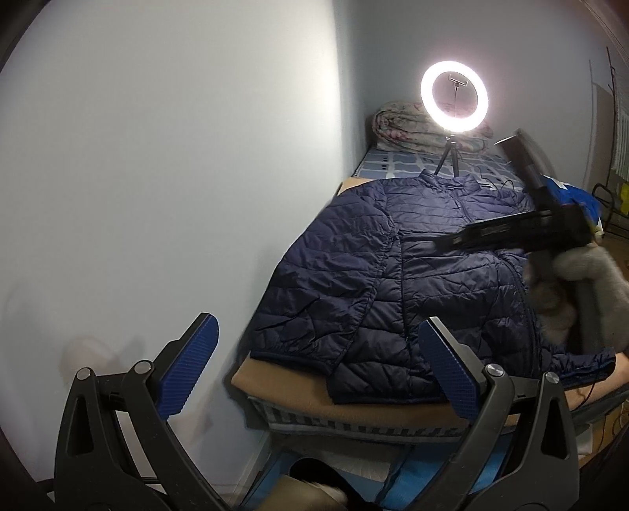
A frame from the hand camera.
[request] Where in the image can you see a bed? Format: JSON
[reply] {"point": [354, 409]}
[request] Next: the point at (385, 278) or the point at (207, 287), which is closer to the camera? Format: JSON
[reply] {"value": "point at (207, 287)"}
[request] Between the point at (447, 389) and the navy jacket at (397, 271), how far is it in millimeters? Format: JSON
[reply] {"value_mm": 332}
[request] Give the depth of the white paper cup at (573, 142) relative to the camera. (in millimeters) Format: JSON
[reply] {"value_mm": null}
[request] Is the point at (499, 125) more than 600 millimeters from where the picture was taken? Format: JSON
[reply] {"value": true}
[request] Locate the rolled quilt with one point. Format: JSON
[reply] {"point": [405, 128]}
